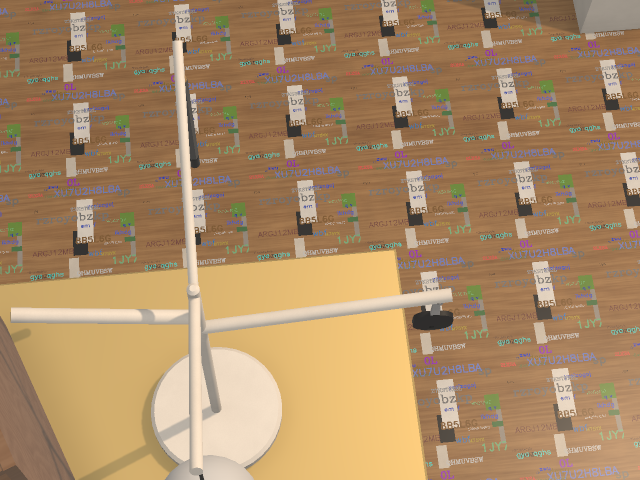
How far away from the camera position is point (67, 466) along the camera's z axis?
100.9 centimetres

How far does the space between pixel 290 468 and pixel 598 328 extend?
3.455 feet

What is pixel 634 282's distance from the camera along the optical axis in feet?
6.63

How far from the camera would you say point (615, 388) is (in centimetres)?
195.1

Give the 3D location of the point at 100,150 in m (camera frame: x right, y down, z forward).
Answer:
(-0.355, -0.145, 2.096)

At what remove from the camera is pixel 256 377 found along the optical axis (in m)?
1.05

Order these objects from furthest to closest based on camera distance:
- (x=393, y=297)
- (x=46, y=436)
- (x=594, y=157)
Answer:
(x=594, y=157) > (x=46, y=436) > (x=393, y=297)

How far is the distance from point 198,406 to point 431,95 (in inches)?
57.67

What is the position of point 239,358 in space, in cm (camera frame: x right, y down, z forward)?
(-6.6, 9.7, 106.0)

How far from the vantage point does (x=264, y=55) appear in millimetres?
2173

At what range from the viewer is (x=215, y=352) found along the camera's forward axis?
106.2 centimetres

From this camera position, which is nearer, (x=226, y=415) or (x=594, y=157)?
(x=226, y=415)

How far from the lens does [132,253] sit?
6.645ft

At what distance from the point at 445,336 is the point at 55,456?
113.3cm

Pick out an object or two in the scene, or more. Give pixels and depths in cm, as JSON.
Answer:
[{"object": "key", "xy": [433, 319], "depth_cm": 88.7}]

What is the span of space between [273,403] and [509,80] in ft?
4.06

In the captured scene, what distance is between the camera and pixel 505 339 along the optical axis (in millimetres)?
1979

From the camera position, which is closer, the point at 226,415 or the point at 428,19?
the point at 226,415
